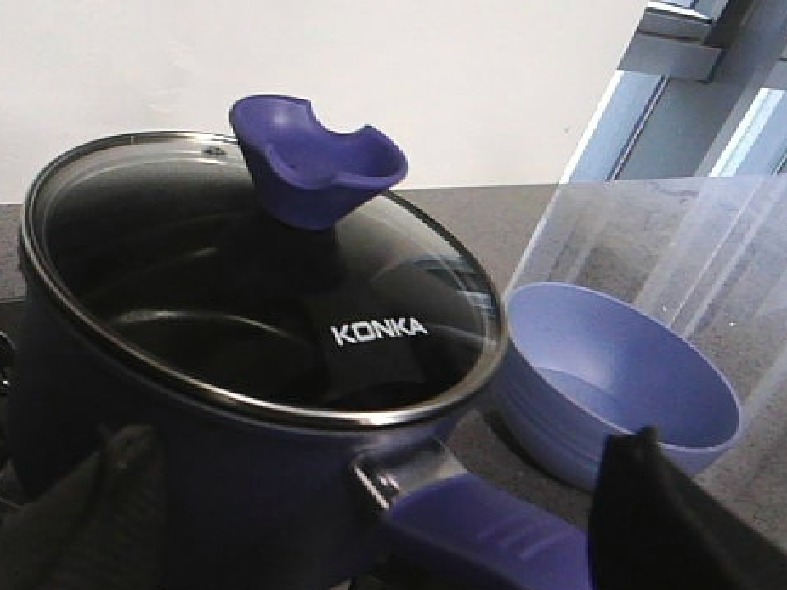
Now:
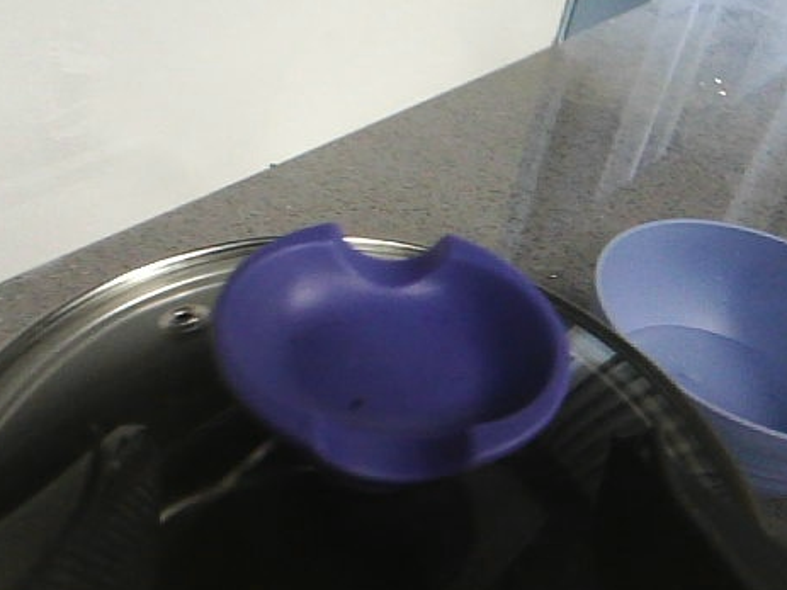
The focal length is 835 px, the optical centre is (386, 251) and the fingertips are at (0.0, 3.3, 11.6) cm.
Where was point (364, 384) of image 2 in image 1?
[296, 161]
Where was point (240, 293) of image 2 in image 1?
[249, 105]
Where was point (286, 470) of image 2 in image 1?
[252, 213]
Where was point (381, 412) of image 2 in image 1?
[298, 170]
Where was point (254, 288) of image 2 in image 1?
[257, 106]
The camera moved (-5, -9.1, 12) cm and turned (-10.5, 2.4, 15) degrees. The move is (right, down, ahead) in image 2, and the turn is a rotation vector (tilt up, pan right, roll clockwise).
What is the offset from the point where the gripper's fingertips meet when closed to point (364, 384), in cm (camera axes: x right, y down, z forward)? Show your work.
In image 1: (296, 161)
Lens distortion: small
Without the rotation = (296, 161) rotated by (10.5, -2.4, -15) degrees = (215, 35)
Disparity in y = 35 - 384 = -349 px
Pixels from centre = 35 - 251 = -216 px
Depth = (focal length * move down - pixels from centre * move ahead) / disparity = (835 * (-9.1) - (-216) * 12) / (-349) = (-7598.5 - (-2592)) / (-349) = -5006.5 / (-349) = 14.3 cm
Right of the camera = (x - centre x) * depth / focal length = (364 - 386) * 14.3 / 835 = -0.4 cm
Down from the camera = (y - centre y) * depth / focal length = (384 - 251) * 14.3 / 835 = 2.3 cm
Offset = (right, down, depth) - fingertips = (-0.4, 2.3, 14.3) - (0.0, 3.3, 11.6) = (-0.4, -1.0, 2.7) cm
Between the fingers? no
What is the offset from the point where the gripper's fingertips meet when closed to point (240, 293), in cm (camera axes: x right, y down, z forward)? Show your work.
In image 1: (249, 105)
Lens distortion: small
Without the rotation = (249, 105) rotated by (10.5, -2.4, -15) degrees = (150, -12)
Disparity in y = -12 - 293 = -305 px
Pixels from centre = -12 - 251 = -263 px
Depth = (focal length * move down - pixels from centre * move ahead) / disparity = (835 * (-9.1) - (-263) * 12) / (-305) = (-7598.5 - (-3156)) / (-305) = -4442.5 / (-305) = 14.6 cm
Right of the camera = (x - centre x) * depth / focal length = (240 - 386) * 14.6 / 835 = -2.6 cm
Down from the camera = (y - centre y) * depth / focal length = (293 - 251) * 14.6 / 835 = 0.7 cm
Offset = (right, down, depth) - fingertips = (-2.6, 0.7, 14.6) - (0.0, 3.3, 11.6) = (-2.6, -2.6, 3.0) cm
Between the fingers? no
